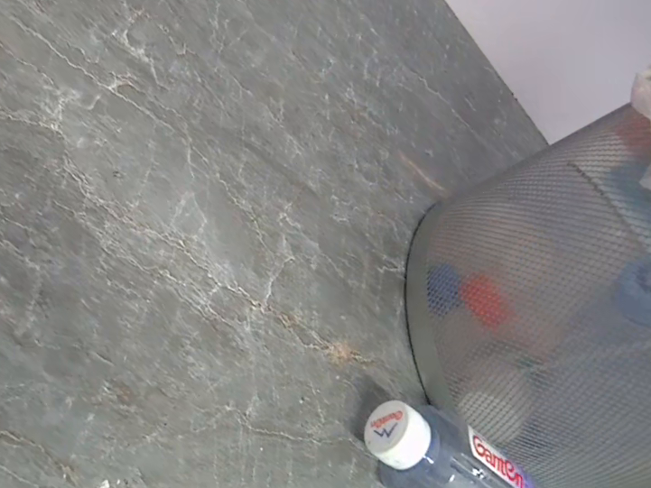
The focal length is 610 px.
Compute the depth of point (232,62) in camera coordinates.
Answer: 39.0 cm, roughly.
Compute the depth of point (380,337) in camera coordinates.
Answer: 41.6 cm, roughly.
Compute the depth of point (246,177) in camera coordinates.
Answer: 37.1 cm, roughly.
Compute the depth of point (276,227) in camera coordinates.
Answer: 37.6 cm, roughly.
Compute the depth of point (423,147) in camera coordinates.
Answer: 51.9 cm, roughly.
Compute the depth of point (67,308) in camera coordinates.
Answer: 26.2 cm, roughly.
